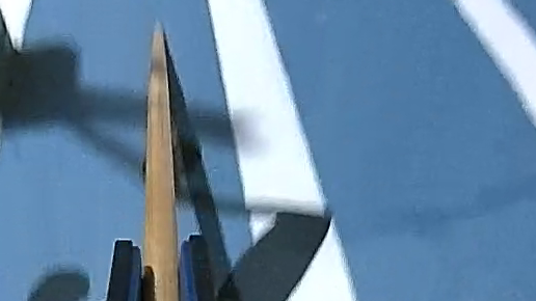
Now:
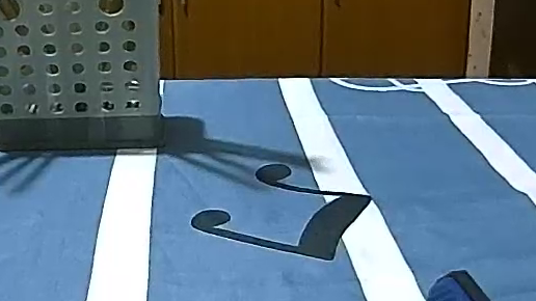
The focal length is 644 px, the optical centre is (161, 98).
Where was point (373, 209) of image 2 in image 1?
[332, 244]
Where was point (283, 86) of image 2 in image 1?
out of view
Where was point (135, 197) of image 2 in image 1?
out of view
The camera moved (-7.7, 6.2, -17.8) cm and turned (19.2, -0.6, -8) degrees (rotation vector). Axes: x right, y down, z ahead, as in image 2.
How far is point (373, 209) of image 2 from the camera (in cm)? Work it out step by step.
Same point in image 1: (332, 244)
Lens distortion: too large to triangulate
Depth: about 36.4 cm
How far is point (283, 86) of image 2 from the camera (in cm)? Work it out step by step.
Same point in image 1: out of view, so can't triangulate
Depth: about 57.4 cm
